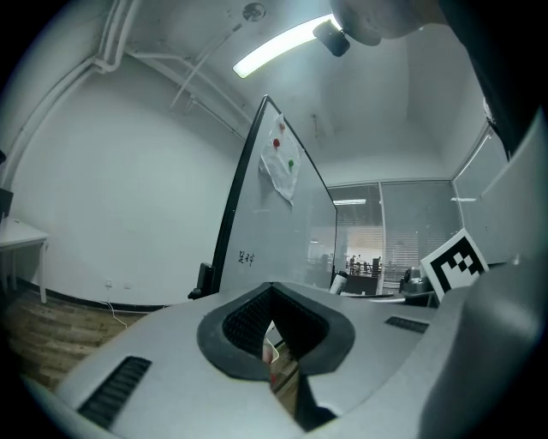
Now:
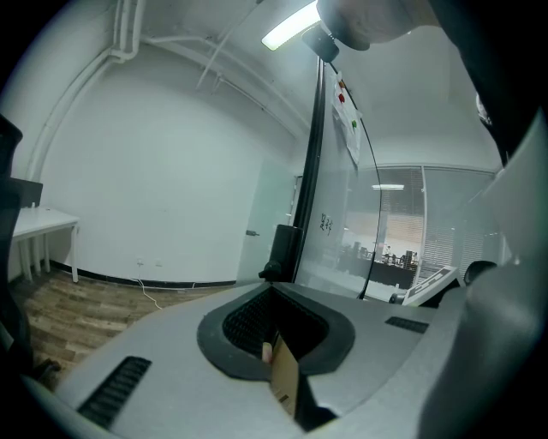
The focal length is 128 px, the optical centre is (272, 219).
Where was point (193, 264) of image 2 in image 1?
[161, 287]
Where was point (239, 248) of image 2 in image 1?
hidden
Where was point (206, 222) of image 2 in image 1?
[174, 244]
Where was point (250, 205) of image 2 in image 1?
[218, 225]
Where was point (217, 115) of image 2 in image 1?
[187, 136]
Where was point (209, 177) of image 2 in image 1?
[176, 198]
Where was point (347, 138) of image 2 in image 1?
[276, 181]
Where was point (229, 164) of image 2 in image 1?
[197, 185]
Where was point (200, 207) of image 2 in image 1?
[167, 229]
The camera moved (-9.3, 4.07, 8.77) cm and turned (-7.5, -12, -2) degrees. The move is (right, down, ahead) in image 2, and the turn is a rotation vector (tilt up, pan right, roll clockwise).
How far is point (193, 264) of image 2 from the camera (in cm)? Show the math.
Match in image 1: (161, 287)
Lens distortion: too large to triangulate
Estimated depth ~ 164.7 cm
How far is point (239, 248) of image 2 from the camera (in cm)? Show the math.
Match in image 1: hidden, so can't triangulate
Estimated depth ~ 209.8 cm
